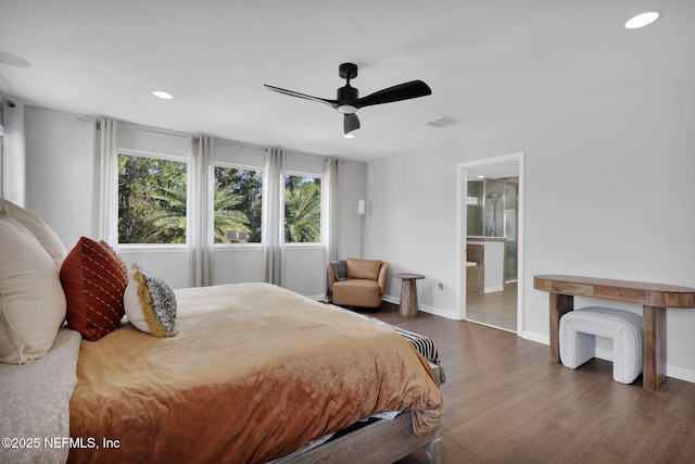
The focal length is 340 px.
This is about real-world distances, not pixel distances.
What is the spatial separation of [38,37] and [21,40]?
166mm

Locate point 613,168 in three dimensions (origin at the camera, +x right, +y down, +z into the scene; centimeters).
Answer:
(260, -62, 333)

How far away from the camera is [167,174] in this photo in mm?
4645

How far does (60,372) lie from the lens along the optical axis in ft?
3.59

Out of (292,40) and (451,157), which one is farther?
(451,157)

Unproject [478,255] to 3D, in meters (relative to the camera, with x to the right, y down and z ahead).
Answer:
(2.78, 0.51, 7.22)

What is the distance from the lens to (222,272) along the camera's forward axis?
16.3 ft

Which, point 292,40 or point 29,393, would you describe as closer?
point 29,393

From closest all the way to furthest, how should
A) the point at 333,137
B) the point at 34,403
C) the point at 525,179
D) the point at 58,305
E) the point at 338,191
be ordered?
the point at 34,403, the point at 58,305, the point at 525,179, the point at 333,137, the point at 338,191

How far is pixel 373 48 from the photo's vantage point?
2412mm

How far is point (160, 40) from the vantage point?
2.36 m

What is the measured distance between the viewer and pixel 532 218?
3.95m

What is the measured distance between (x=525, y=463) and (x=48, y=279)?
243 centimetres

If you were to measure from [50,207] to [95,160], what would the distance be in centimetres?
70

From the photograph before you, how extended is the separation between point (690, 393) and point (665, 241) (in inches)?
48.5

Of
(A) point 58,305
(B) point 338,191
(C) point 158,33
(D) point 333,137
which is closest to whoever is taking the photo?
(A) point 58,305

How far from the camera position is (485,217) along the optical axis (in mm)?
8055

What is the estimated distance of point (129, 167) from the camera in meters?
4.41

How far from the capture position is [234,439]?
3.89 ft

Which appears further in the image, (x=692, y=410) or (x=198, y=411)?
(x=692, y=410)

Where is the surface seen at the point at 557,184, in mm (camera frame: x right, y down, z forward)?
(2307, -525, 3736)

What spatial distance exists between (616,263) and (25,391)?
13.8ft

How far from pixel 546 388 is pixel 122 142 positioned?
17.1 feet
